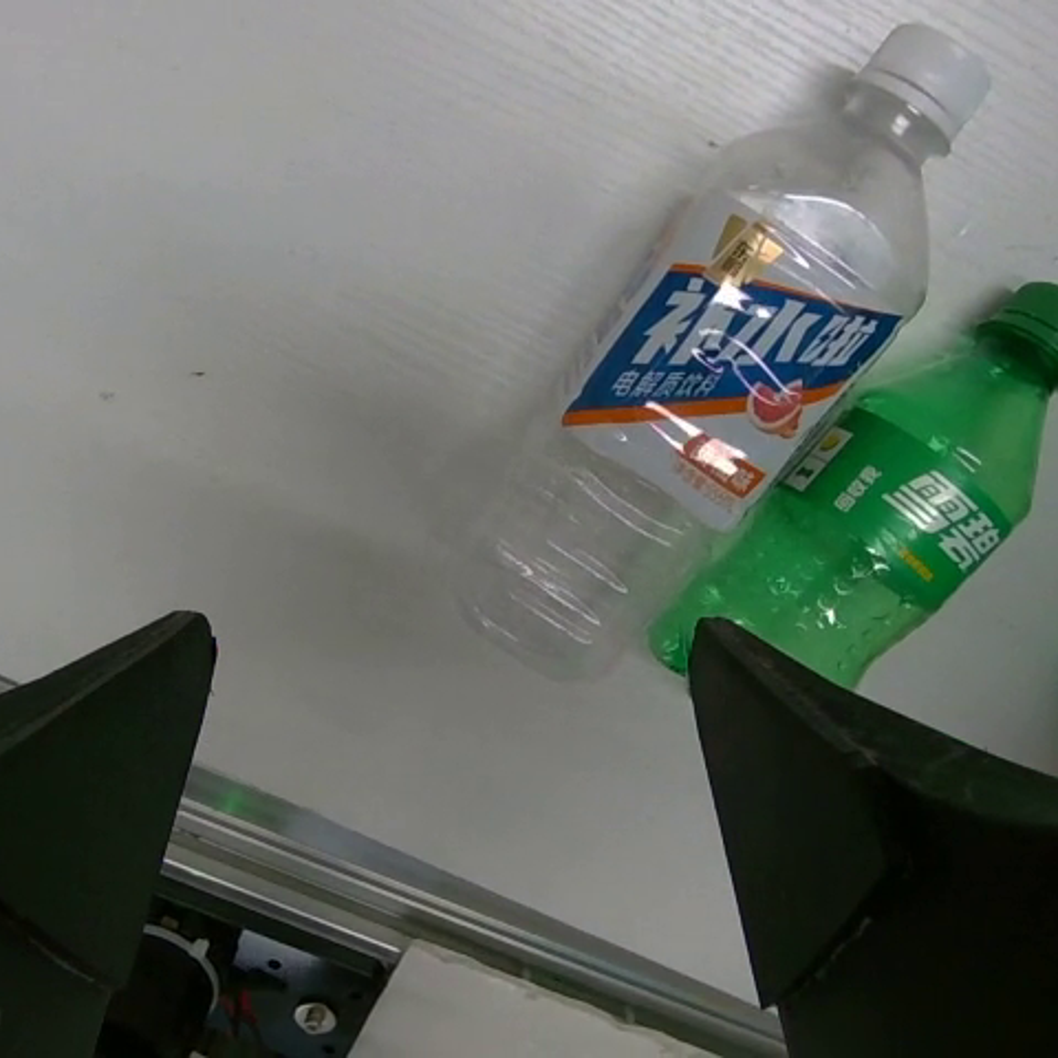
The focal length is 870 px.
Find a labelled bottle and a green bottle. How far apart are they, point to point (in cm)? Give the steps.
Labelled bottle: at (785, 276), depth ≈ 21.1 cm
Green bottle: at (913, 490), depth ≈ 23.6 cm
Difference across the image ≈ 6.7 cm
Depth difference = 23.6 − 21.1 = 2.5 cm
Distance = √(difference across the image² + depth difference²) = √(6.7² + 2.5²) = 7.2 cm
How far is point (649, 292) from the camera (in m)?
0.225
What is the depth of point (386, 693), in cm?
33.8
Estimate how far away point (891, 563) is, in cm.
24.0
